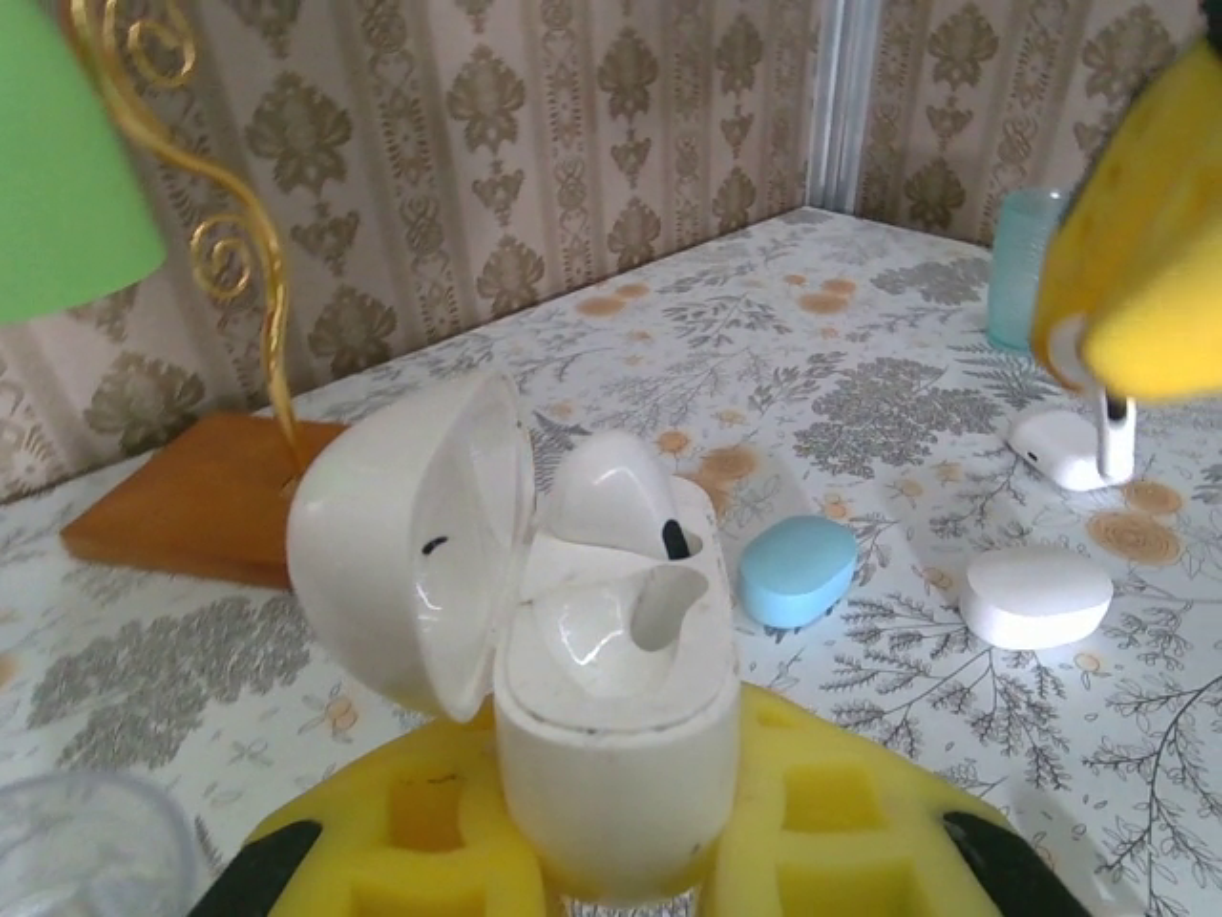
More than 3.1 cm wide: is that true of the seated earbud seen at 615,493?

no

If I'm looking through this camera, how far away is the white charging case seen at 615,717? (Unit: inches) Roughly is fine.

~2 in

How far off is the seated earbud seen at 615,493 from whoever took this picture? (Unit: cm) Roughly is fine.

~8 cm

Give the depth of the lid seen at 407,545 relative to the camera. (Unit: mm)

~56 mm

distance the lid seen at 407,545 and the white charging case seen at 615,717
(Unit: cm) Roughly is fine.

~2 cm

